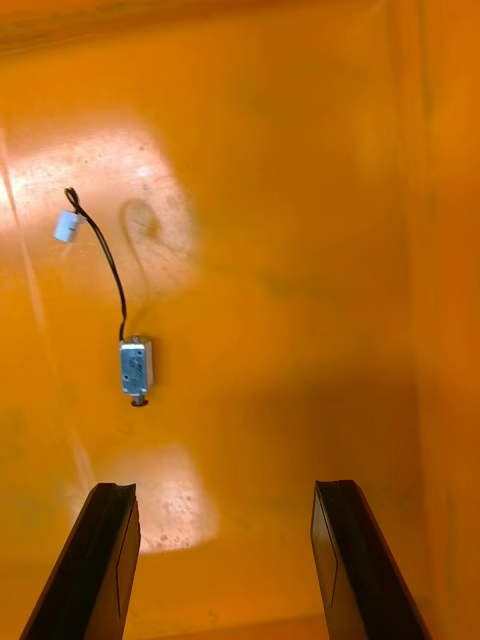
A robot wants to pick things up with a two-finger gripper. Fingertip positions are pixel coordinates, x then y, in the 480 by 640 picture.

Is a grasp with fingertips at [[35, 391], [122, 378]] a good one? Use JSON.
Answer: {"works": false, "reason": "finger_hits_object"}

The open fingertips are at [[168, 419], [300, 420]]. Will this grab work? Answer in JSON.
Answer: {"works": false, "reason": "misses"}

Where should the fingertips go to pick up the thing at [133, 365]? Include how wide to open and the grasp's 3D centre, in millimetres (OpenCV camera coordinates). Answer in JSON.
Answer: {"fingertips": [[100, 368], [179, 368]], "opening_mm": 33, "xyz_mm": [-37, 24, 163]}

